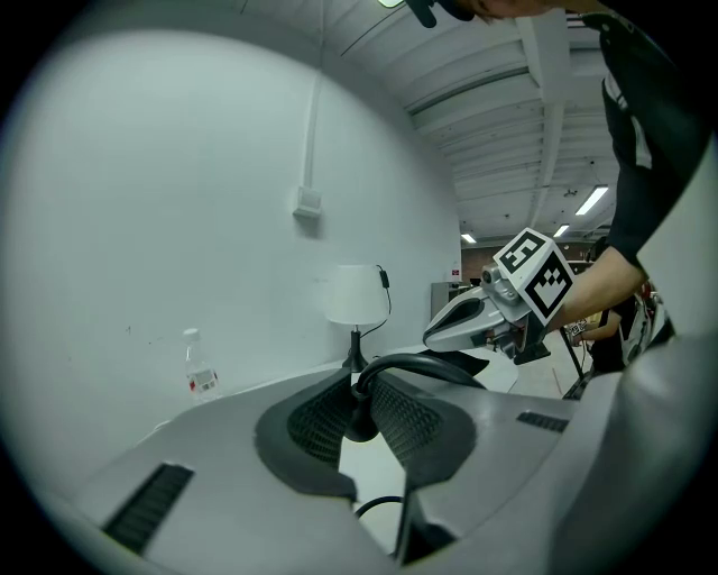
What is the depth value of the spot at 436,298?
The depth is 47.7in.
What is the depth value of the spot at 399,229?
The depth is 36.2in.
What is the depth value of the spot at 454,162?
The depth is 70.3in.
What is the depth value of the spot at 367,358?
The depth is 25.8in.
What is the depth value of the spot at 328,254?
The depth is 23.6in.
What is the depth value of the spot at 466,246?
The depth is 182.4in.
